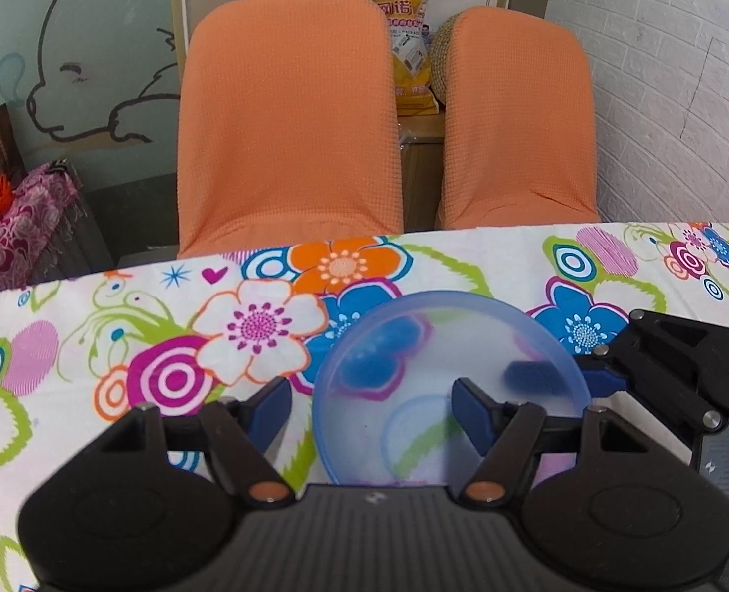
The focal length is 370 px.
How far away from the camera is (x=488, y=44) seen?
0.523 meters

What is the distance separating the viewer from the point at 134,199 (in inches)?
43.51

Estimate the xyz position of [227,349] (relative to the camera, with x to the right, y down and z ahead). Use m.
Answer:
(-0.068, 0.026, 0.174)

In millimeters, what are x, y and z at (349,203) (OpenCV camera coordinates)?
(-25, -155, 606)

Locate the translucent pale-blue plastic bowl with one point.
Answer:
[417,362]

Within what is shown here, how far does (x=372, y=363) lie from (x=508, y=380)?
57 millimetres

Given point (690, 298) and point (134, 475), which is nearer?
point (134, 475)

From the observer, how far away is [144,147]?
0.987 metres

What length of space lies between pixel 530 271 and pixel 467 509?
0.193m

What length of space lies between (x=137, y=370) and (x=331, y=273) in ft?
0.397

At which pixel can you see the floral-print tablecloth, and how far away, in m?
[120,322], 0.179 m

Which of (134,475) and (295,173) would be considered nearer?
(134,475)

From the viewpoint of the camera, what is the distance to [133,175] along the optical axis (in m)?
1.042

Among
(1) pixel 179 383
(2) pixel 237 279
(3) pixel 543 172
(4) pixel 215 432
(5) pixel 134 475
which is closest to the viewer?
(5) pixel 134 475

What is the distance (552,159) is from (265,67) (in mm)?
575

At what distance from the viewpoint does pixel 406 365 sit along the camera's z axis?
13.9 cm

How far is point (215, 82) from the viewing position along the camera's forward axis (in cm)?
47.7

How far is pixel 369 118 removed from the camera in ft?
1.725

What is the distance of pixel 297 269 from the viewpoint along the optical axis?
0.213m
